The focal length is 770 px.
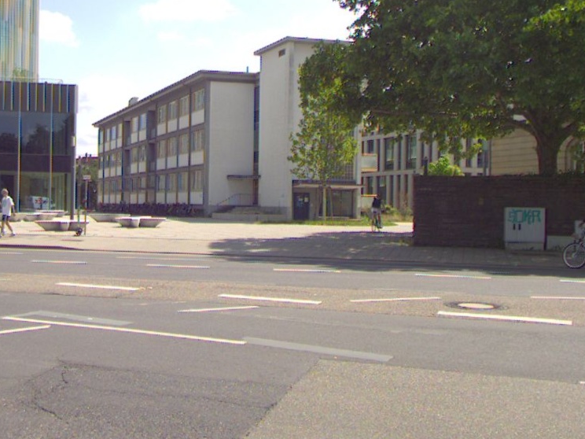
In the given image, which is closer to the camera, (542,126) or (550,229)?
(550,229)

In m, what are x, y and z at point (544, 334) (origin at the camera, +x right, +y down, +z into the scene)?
(2.52, 1.14, 8.82)

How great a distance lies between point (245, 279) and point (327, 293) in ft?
5.62

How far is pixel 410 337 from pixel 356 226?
26.1 meters

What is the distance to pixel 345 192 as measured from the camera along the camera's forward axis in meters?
61.1

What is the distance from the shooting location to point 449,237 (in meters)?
27.9

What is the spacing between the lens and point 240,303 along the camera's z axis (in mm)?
9937

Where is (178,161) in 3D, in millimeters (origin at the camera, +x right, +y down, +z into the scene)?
(-10035, -4906, 67671)

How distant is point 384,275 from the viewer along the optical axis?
559 inches

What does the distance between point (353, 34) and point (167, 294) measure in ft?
59.0

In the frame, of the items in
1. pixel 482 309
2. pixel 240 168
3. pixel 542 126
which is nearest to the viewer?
pixel 482 309

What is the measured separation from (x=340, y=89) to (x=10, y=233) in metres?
14.4

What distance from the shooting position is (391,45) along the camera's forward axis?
25.9m

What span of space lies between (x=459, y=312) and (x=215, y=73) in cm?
5469

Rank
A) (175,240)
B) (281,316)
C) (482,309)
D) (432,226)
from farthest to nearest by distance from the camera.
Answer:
(432,226) > (175,240) > (482,309) > (281,316)

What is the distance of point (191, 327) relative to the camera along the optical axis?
8.10 meters

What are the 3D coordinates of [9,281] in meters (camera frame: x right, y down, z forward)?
(-4.23, 0.91, 11.16)

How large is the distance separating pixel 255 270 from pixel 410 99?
1888cm

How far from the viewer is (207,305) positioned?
31.4 ft

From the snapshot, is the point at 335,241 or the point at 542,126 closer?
the point at 335,241

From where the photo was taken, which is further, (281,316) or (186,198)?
(186,198)

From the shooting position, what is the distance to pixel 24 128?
5742 cm

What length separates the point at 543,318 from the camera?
1000 cm
